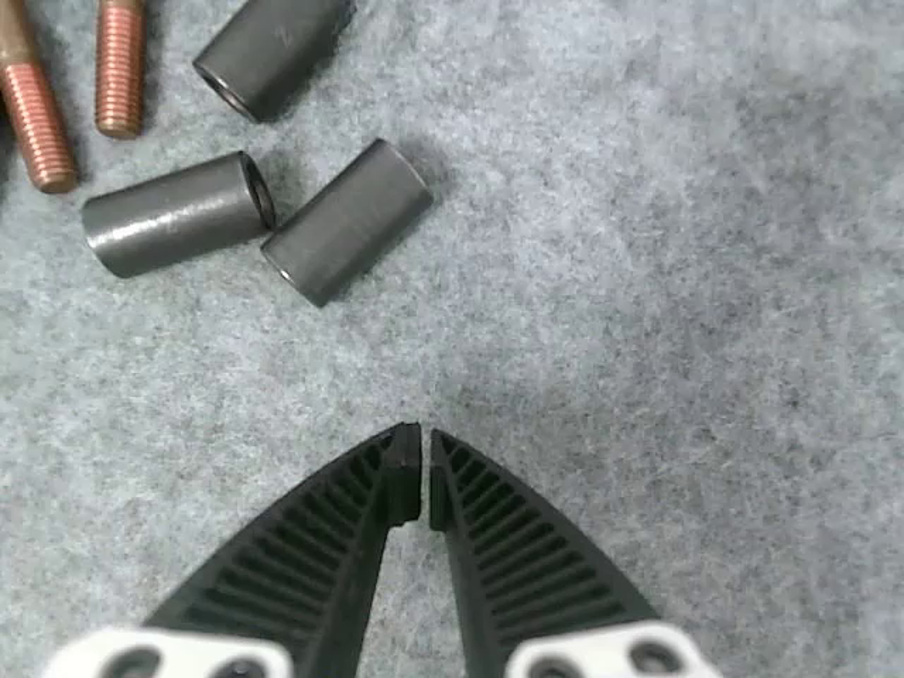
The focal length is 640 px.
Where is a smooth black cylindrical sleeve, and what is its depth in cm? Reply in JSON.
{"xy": [212, 205], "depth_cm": 12.8}
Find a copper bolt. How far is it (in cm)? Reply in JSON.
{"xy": [117, 88], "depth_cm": 13.9}
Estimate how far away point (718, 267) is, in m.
0.14
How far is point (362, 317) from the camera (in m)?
0.14
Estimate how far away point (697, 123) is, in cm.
14.2
